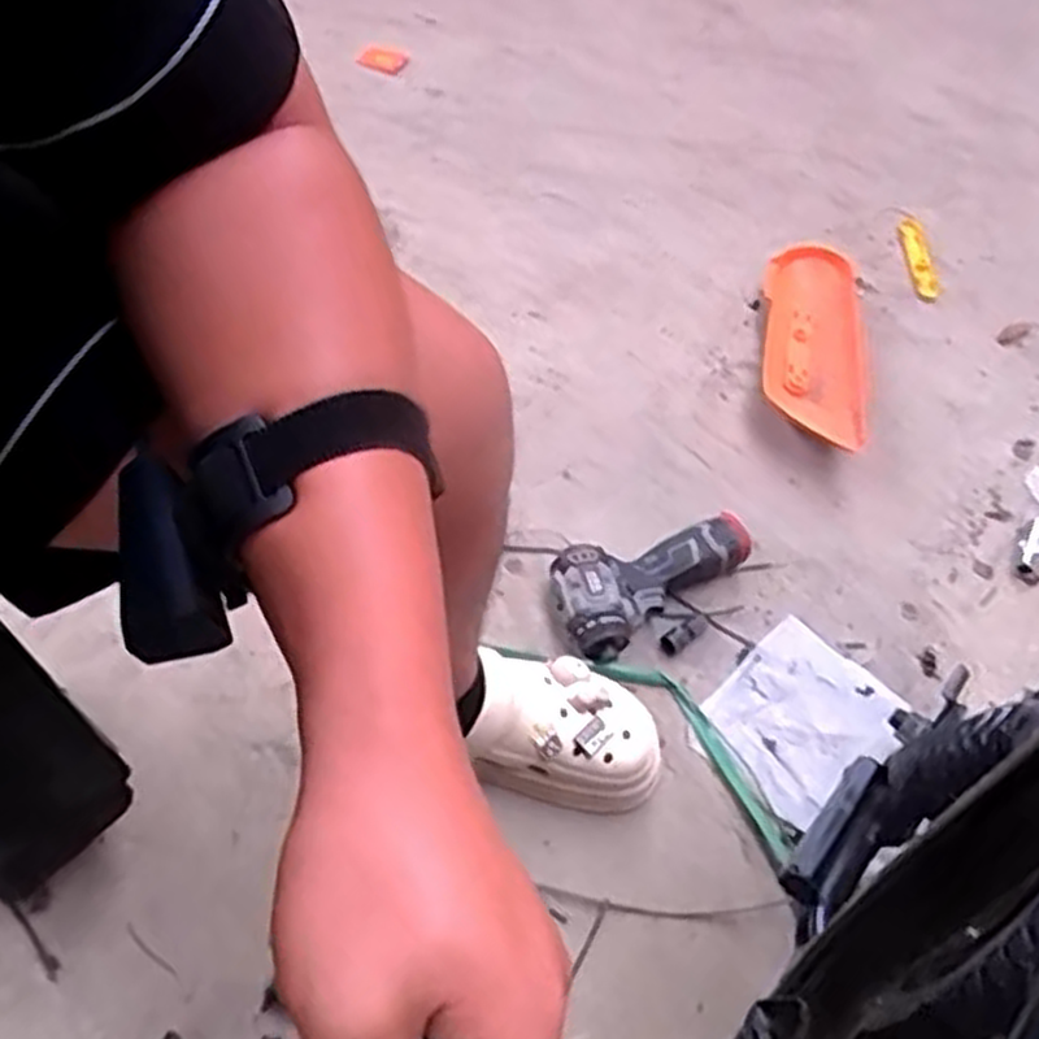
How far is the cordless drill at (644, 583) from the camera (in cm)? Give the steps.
Endpoints: (550, 592), (752, 548)
Real span ≈ 20.8 cm
Apparent span = √((752 − 550)² + (592 − 548)²) = 207 px
Focal length ≈ 960 px
Distance = focal length × real span ÷ apparent span = 960 × 20.8 ÷ 207 = 96.5 cm
